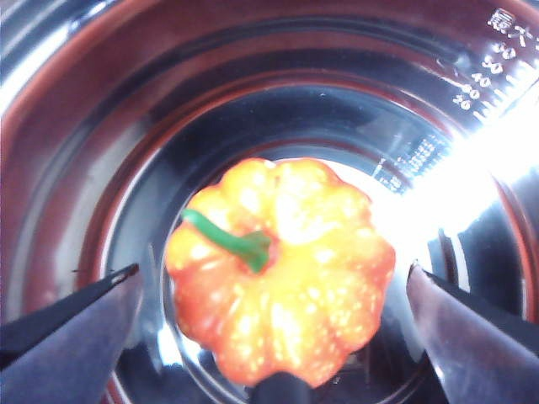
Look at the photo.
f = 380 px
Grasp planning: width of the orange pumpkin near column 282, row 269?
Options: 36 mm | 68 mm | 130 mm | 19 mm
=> 68 mm
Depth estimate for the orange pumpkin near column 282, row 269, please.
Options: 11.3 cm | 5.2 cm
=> 11.3 cm
